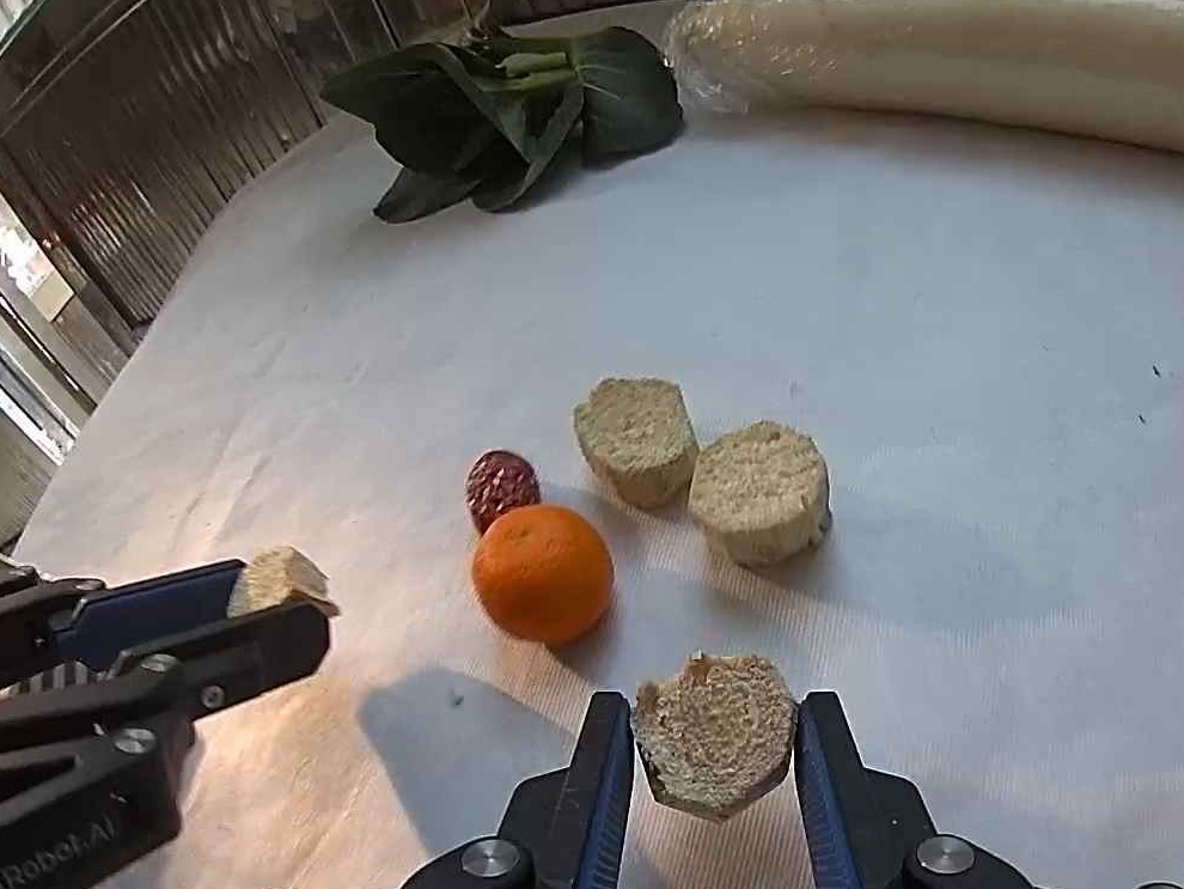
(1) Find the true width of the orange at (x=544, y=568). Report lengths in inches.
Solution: It measures about 1.3 inches.
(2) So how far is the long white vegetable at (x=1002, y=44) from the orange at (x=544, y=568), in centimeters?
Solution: Close to 24.8 centimeters.
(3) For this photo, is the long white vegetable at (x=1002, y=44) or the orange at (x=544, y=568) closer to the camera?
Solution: Should be the orange.
